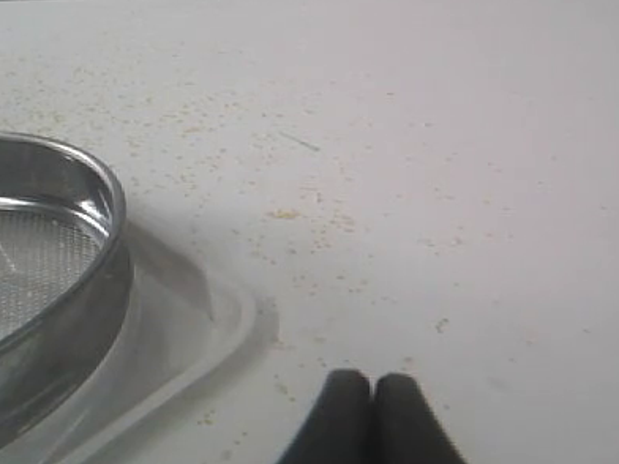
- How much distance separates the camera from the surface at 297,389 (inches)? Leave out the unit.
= 12.6
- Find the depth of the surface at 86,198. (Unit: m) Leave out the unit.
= 0.398
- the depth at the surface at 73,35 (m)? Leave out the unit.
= 0.643
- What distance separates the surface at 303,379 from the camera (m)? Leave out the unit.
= 0.324
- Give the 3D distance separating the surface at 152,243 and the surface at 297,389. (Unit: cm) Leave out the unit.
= 12.3
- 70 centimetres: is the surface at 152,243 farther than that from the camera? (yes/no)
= No.
